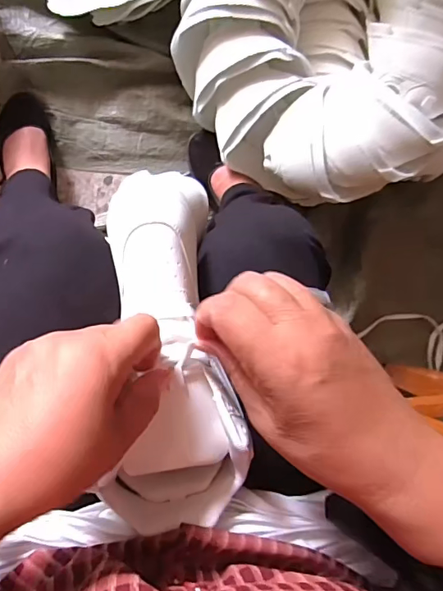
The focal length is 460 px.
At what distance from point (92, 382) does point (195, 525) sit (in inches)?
5.42

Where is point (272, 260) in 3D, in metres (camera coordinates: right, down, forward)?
(0.033, -0.027, 0.353)

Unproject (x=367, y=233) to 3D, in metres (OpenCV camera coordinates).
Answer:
(0.239, -0.110, 0.857)

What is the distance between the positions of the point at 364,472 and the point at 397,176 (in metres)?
0.519

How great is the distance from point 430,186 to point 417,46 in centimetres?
28.9

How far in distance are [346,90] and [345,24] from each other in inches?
5.96

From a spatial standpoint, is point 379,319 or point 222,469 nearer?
point 222,469

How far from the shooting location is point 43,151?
675mm

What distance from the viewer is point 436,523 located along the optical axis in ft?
0.825

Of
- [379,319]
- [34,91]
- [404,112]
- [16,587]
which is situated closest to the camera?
[16,587]

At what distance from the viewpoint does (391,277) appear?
36.21 inches

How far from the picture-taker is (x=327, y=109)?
2.219 ft

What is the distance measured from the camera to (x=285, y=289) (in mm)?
267

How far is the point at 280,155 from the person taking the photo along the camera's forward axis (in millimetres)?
708

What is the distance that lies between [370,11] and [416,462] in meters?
0.730

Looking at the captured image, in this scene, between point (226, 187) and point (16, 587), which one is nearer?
point (16, 587)

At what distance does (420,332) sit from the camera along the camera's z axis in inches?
37.70

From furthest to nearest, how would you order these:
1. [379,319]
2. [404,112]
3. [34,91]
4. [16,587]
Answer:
1. [379,319]
2. [34,91]
3. [404,112]
4. [16,587]

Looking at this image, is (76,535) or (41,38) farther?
(41,38)

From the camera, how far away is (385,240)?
35.08 inches

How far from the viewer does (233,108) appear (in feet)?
2.397

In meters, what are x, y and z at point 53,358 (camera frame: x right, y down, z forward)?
(-0.090, 0.033, 0.232)

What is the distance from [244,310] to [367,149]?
0.489 metres
